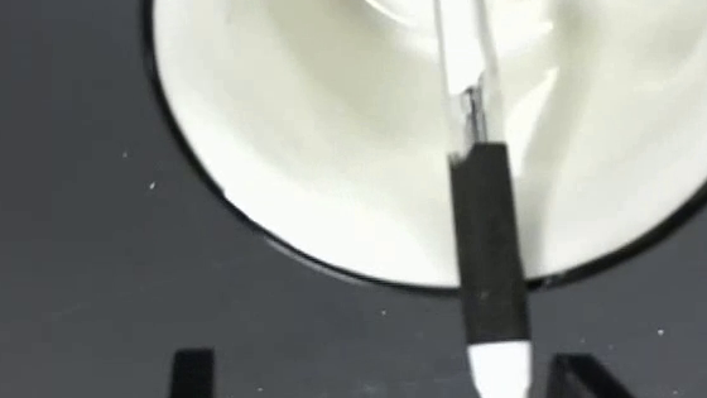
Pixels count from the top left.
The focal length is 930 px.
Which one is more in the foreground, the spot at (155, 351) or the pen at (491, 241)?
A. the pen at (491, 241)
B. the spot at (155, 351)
A.
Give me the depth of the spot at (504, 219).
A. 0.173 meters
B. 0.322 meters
A.
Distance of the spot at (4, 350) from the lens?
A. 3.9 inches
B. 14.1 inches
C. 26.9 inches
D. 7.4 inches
B.
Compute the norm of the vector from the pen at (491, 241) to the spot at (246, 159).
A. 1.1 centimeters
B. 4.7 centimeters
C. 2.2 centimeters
B.
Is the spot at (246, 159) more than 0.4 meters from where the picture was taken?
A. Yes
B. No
B.
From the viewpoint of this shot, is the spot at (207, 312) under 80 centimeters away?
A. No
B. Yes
B.
